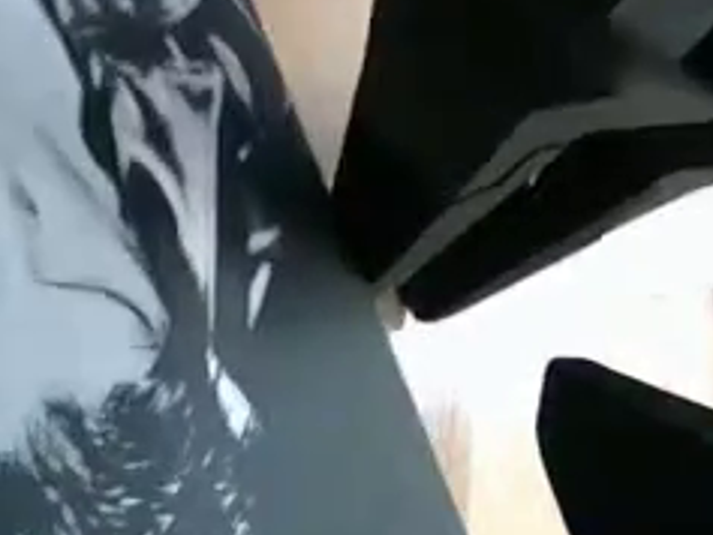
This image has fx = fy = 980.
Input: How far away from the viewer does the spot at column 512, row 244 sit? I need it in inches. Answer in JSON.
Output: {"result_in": 7.7}
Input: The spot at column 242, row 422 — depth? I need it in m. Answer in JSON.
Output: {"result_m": 0.138}
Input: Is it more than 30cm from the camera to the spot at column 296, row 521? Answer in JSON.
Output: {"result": false}
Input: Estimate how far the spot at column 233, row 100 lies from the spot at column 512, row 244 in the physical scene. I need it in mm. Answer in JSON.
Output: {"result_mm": 64}
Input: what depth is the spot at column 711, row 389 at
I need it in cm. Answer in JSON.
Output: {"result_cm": 29.3}
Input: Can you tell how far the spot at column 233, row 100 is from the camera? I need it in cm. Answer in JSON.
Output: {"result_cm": 16.3}
